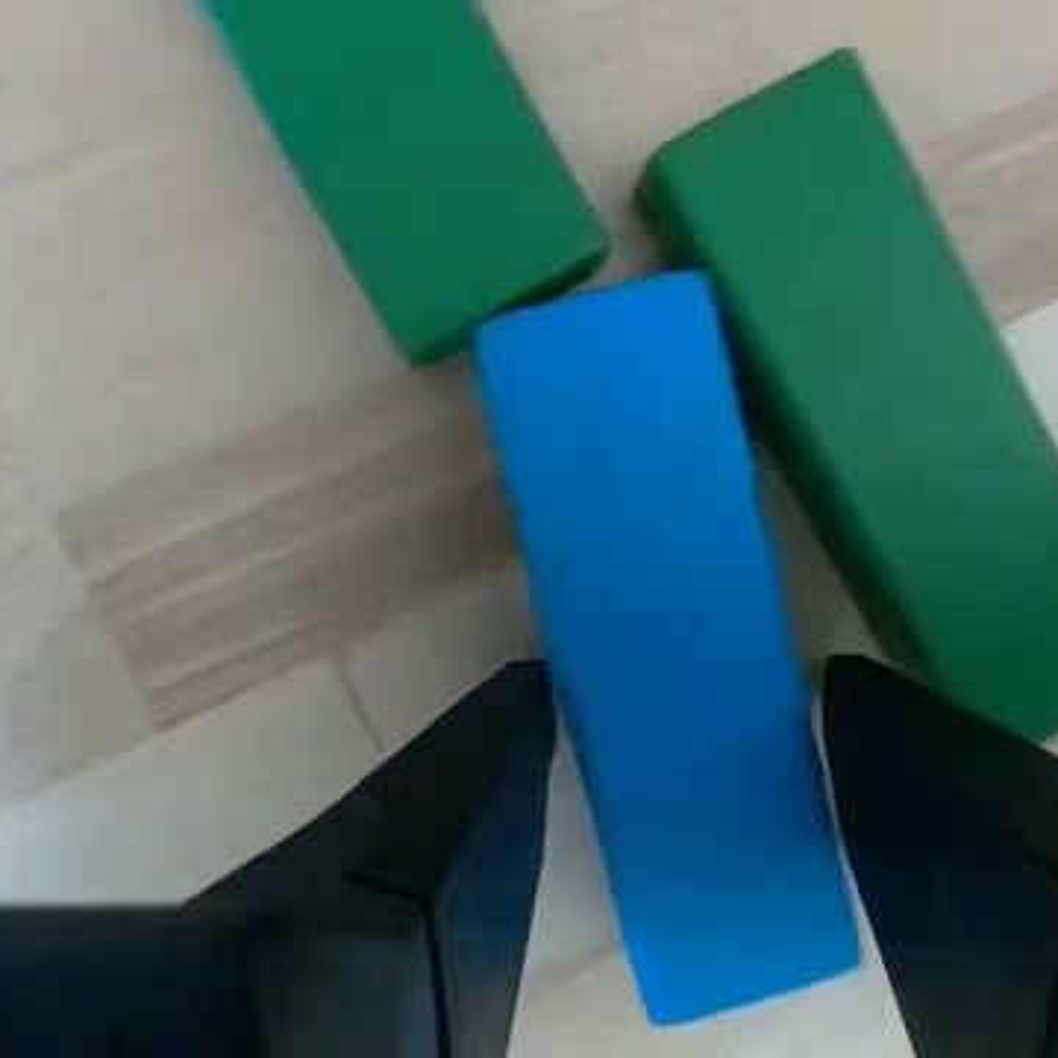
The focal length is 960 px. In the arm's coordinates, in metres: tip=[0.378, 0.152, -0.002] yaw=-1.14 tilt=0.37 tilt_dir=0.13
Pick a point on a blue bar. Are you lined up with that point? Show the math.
Blue bar: pixel (662, 648)
Where the gripper would land: (671, 695)
Offset right in the image ≈ -0.004 m
Offset up in the image ≈ 0.007 m
Image right, in the arm's axes = (cos(yaw), sin(yaw)) = (cos(-1.14), sin(-1.14)) = (0.418, -0.909)
Image up, in the arm's axes = (-sin(yaw), cos(yaw)) = (0.909, 0.418)
Move = offset right * image right + offset up * image up = -0.004 * (0.418, -0.909) + 0.007 * (0.909, 0.418) = (0.005, 0.007) m
New position = tip + move = (0.378, 0.152) + (0.005, 0.007) = (0.383, 0.159) m
Distance to move = sqrt(0.005^2 + 0.007^2) = 0.009 m
Lined up (within 0.02 m)? 0.009 < 0.02, so yes
